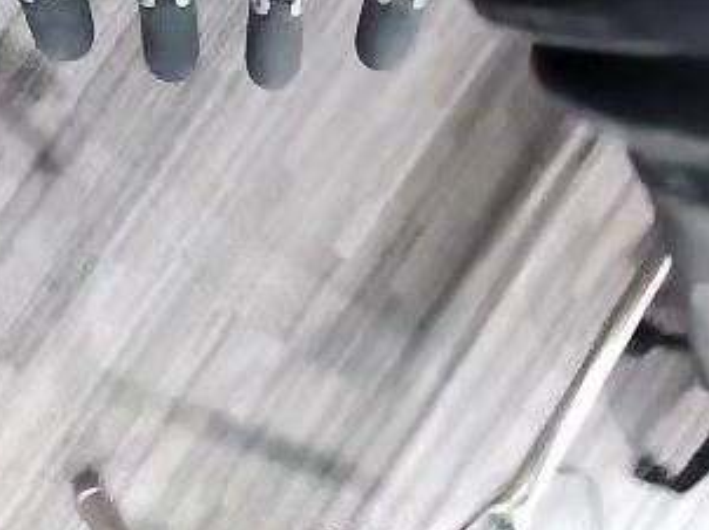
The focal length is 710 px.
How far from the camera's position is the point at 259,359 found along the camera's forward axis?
76.2cm

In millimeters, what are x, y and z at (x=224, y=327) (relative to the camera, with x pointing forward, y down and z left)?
(725, 64, 133)

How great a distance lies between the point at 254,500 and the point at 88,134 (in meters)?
0.46

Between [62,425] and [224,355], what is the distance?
174 mm

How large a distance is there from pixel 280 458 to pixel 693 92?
791mm

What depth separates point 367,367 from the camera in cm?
85.0

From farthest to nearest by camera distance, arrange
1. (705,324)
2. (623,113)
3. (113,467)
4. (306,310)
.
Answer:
(306,310) → (113,467) → (705,324) → (623,113)

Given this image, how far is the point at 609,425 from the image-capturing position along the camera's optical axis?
1190mm

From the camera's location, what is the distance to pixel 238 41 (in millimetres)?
643

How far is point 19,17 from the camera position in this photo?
0.54m

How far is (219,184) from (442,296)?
333mm

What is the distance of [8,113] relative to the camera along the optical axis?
551 millimetres

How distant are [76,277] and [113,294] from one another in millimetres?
40

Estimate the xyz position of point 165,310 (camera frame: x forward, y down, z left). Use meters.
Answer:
(0.682, 0.045, 0.184)

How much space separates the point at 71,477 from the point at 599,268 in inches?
28.75

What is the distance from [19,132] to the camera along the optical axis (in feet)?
1.84

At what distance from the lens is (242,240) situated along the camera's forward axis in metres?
0.71

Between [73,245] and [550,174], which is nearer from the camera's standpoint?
[73,245]

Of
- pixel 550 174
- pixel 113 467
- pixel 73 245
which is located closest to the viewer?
pixel 73 245

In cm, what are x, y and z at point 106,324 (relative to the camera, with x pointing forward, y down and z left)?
(65.3, 5.7, 23.3)

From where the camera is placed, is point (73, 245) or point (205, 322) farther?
point (205, 322)

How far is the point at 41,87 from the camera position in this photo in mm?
560
